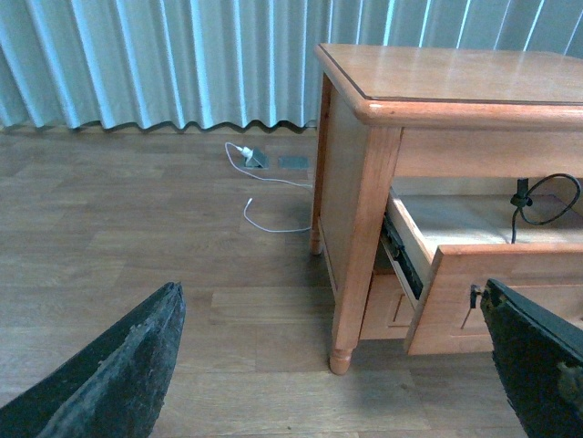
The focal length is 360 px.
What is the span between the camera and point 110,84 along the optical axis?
157.4 cm

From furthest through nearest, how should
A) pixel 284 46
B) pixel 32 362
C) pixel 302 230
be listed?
pixel 284 46 > pixel 302 230 > pixel 32 362

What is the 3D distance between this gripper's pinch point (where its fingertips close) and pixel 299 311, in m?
0.726

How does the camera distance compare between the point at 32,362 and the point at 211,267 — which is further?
the point at 211,267

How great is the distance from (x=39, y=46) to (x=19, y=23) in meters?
0.094

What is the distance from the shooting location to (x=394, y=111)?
368mm

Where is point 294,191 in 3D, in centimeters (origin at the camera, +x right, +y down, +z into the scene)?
(1.3, -11.5, 127.5)

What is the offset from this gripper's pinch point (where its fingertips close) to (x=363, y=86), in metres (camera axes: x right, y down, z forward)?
(0.073, -0.175, 0.304)

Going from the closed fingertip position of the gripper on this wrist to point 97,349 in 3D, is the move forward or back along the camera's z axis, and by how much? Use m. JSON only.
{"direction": "back", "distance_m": 0.031}

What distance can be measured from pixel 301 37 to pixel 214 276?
3.662ft

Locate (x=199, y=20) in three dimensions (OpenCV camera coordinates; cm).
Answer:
(-36.3, -81.0, 143.8)

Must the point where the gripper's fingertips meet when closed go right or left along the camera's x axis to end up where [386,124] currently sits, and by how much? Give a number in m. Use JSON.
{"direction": "right", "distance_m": 0.091}

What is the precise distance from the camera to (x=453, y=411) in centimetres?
62.0

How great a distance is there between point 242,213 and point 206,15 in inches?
34.11

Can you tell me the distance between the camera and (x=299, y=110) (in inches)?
66.58

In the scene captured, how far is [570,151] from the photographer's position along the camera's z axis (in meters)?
0.420

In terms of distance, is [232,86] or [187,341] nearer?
[187,341]

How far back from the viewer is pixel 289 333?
0.754 meters

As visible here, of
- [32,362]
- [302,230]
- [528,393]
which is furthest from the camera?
[302,230]

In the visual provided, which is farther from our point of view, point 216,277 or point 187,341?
point 216,277

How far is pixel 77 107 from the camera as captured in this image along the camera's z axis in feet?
5.333

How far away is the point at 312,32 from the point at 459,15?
0.562 meters

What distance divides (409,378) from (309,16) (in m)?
1.381

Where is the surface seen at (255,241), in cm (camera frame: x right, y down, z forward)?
(-9.9, 4.9, 102.2)

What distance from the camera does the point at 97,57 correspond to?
1.506 metres

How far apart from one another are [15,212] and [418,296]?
4.056ft

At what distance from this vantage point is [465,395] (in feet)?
2.113
